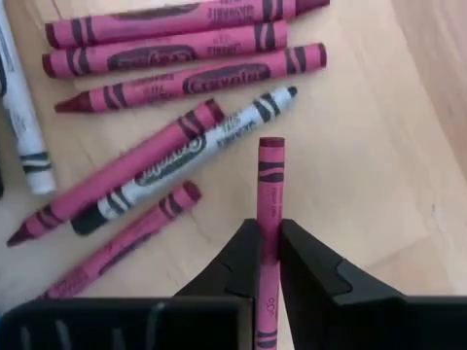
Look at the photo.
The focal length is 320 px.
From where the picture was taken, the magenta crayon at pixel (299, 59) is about 0.102 metres away.
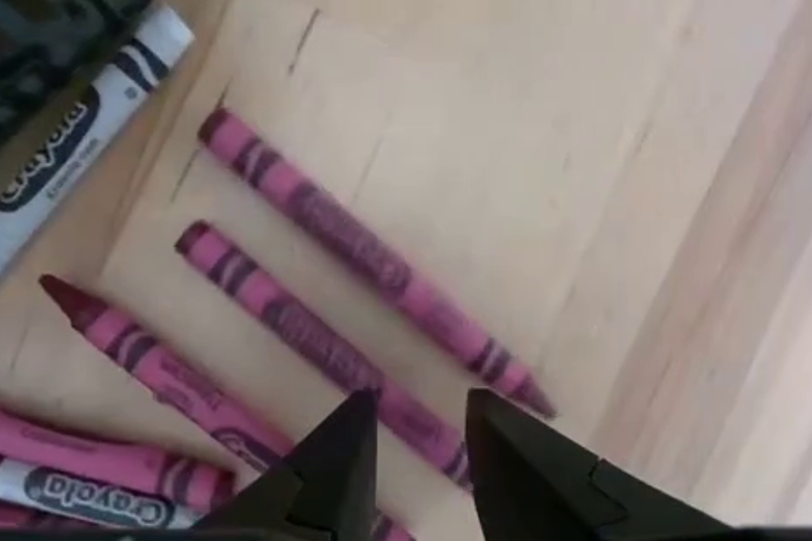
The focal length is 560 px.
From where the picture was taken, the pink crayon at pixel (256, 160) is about 0.114 metres away.
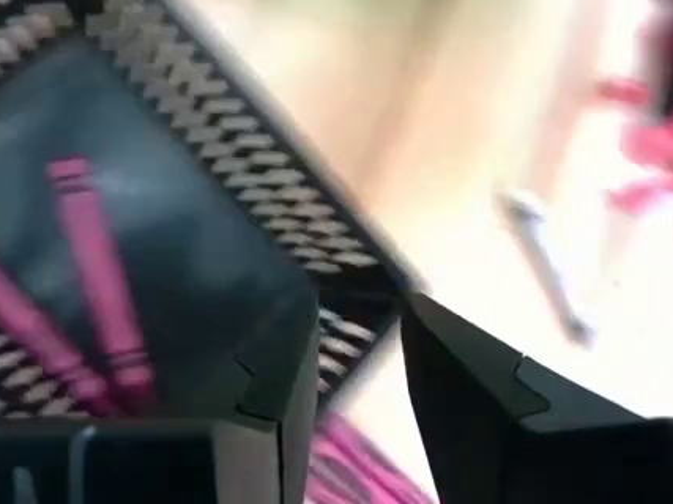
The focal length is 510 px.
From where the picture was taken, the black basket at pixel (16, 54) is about 0.161 metres away.
